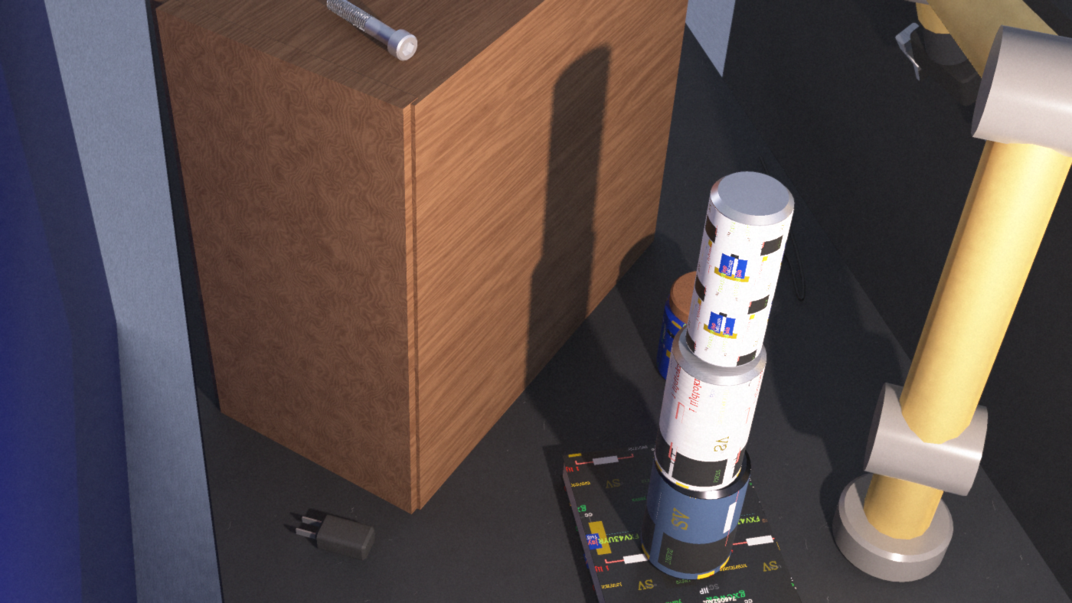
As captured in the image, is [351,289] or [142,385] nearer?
[351,289]

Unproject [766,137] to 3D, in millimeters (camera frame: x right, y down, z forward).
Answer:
(357, -255, 2075)

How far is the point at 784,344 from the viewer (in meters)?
1.311

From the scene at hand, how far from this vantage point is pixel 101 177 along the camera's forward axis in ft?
8.144

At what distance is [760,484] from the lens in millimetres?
1179

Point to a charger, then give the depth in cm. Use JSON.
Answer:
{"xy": [341, 536], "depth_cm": 109.2}

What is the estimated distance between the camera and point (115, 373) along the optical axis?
2.023 meters

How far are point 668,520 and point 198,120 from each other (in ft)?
1.515

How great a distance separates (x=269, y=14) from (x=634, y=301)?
1.776 feet

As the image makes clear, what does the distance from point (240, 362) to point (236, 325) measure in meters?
0.045

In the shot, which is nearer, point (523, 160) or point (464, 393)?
point (523, 160)

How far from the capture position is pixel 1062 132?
0.826 meters

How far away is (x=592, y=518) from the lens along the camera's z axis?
110.9cm

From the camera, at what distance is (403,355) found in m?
1.010

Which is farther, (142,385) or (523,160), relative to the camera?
(142,385)

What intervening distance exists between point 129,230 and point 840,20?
1.296 meters

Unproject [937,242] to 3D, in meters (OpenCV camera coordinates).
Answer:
(0.490, -0.071, 1.634)

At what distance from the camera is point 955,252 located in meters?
0.929
